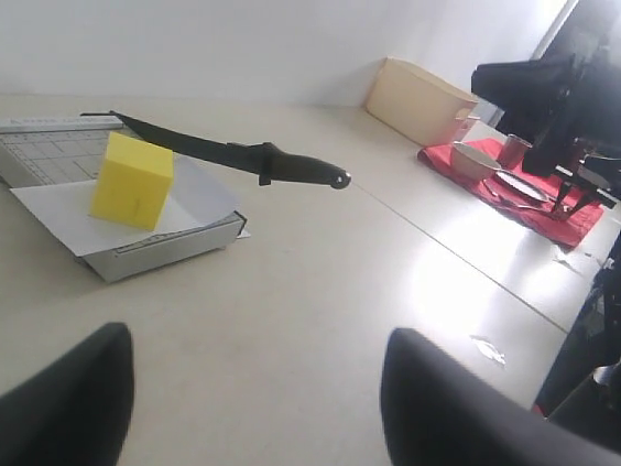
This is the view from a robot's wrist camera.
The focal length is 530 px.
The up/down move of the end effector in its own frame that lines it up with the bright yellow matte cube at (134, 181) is 4.5 centimetres down.
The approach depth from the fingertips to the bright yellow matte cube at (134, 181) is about 35.6 centimetres.
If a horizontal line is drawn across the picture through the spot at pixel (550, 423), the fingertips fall above it.
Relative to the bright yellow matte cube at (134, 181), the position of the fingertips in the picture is lower.
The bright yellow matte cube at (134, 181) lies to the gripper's left.
